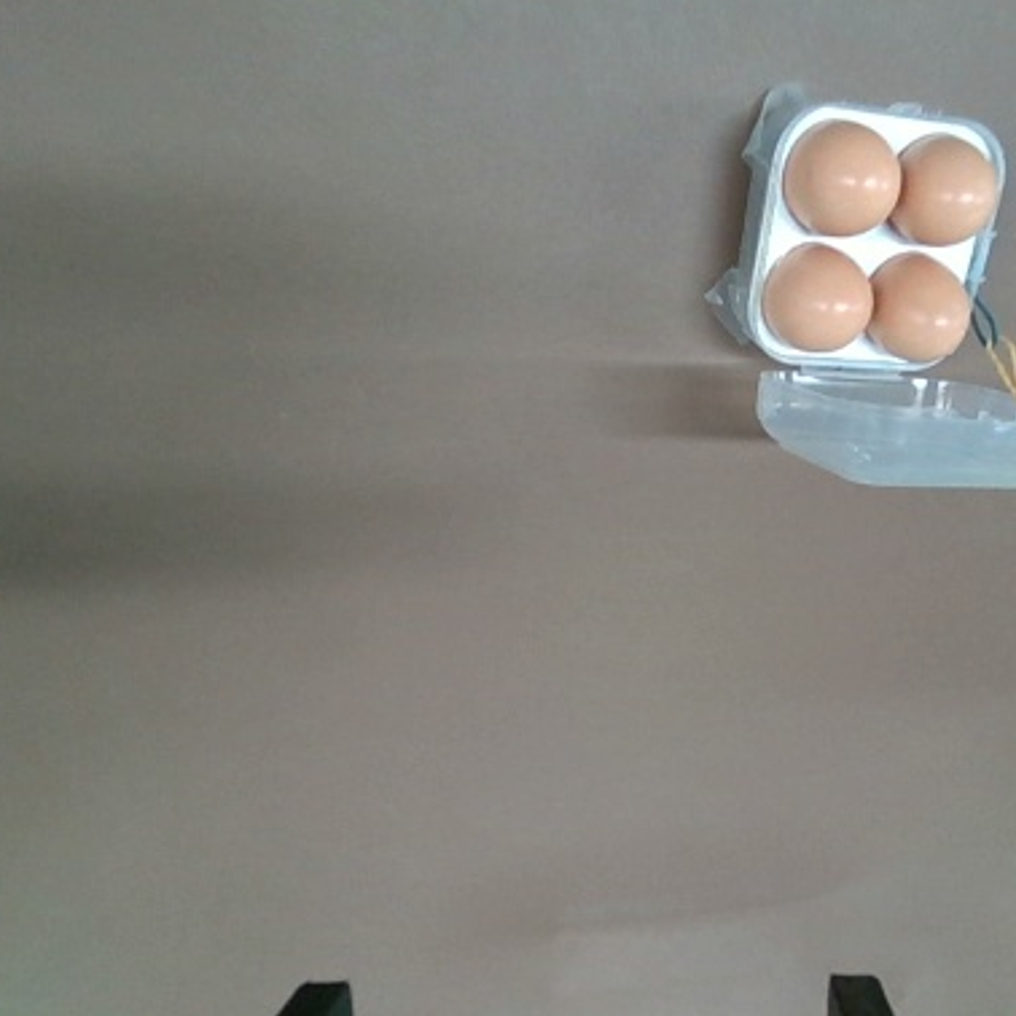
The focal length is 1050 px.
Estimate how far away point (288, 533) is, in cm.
44.8
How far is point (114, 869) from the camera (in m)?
0.50
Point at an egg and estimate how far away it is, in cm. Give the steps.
Pixel: (845, 170)
Edges: (783, 178), (899, 178)
Apparent span = 899 - 783 = 116 px
Real span ≈ 4.3 cm
Depth = focal length × real span / apparent span = 1050 × 4.3 / 116 = 38.9 cm
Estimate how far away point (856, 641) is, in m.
0.57
